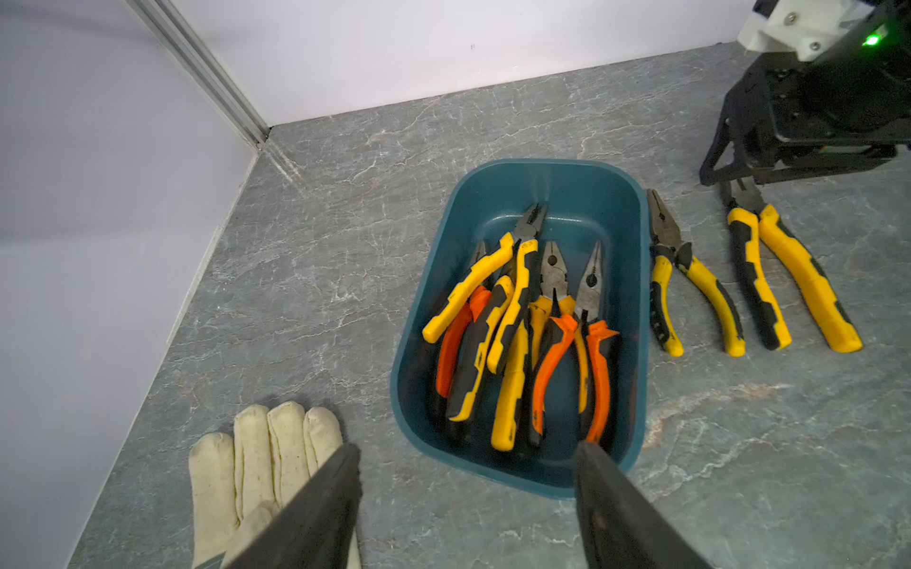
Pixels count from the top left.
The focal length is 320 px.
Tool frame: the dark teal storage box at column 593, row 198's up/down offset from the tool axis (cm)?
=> up 1.6 centimetres
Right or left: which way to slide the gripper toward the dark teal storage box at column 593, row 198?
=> right
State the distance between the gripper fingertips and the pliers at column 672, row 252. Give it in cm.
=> 27.8 centimetres
